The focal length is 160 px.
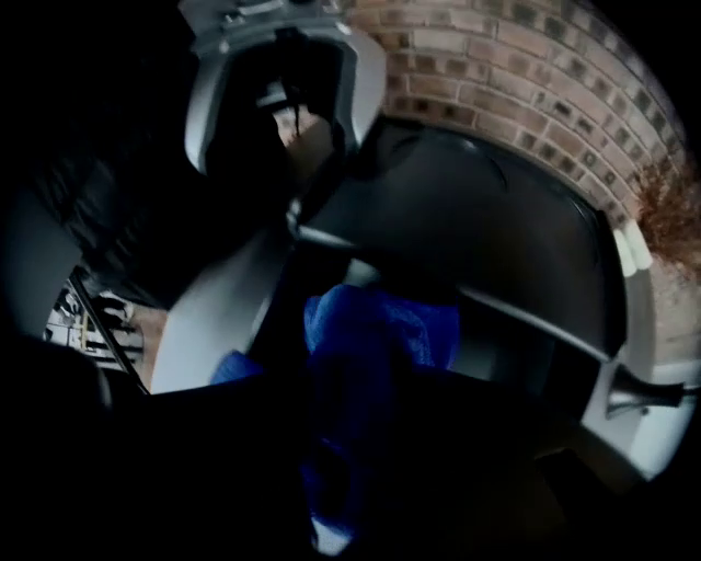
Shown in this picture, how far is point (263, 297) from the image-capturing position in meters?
0.147

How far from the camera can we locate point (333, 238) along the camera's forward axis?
78 mm

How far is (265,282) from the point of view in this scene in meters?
0.153

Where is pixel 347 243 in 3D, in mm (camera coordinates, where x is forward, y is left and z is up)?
(77, 2, 16)

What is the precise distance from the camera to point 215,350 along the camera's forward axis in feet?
0.440

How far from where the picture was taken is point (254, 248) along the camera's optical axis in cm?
17.2

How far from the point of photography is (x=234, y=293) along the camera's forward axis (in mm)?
152

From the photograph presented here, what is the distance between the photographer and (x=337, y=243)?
7.8 centimetres

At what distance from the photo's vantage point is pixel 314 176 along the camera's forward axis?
85 millimetres

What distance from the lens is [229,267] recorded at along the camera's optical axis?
0.542 feet

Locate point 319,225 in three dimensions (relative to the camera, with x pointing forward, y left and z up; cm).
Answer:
(8.1, 1.6, 2.7)

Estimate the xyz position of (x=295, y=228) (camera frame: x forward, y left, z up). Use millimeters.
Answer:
(80, 29, 25)
